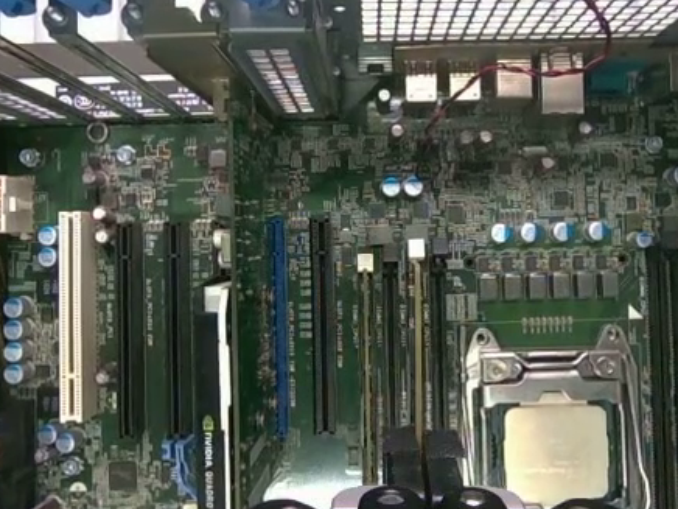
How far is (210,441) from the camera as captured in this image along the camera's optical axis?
200 millimetres

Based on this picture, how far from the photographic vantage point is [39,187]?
10.69 inches

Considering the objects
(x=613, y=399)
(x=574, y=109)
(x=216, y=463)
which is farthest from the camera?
(x=613, y=399)

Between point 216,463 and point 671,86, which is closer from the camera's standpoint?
point 216,463

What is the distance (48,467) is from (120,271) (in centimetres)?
9.0

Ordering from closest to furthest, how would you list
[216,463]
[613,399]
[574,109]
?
1. [216,463]
2. [574,109]
3. [613,399]

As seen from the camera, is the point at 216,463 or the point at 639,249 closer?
the point at 216,463

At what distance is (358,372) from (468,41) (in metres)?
0.142

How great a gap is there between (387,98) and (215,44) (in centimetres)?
10.4

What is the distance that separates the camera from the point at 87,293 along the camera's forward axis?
26.3cm

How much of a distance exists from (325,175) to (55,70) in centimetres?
11.2

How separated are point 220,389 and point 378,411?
0.087 meters

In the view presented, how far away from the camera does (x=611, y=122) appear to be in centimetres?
25.9

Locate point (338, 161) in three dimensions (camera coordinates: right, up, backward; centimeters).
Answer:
(0.0, 4.0, -26.6)

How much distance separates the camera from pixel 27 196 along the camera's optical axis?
0.871 feet

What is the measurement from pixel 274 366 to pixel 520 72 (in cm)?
15.1

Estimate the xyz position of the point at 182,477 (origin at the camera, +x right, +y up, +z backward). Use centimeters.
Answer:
(-6.4, -9.2, -26.3)

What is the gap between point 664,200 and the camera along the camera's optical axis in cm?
25.8

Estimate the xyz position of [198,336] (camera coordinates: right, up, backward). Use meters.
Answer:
(-0.044, -0.026, -0.199)

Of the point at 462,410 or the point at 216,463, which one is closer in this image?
the point at 216,463

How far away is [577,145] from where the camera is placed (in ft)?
0.852

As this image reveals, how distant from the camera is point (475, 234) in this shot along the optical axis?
26.2cm

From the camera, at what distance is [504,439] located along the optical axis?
256mm
